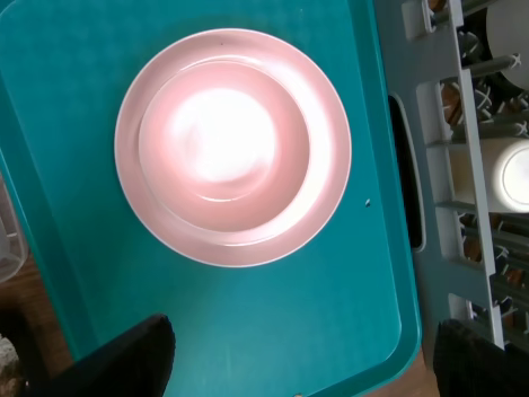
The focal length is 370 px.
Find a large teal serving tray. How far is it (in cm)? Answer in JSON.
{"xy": [296, 326], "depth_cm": 35.0}
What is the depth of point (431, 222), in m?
0.33
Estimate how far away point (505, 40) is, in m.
0.31
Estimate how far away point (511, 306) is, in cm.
42.1
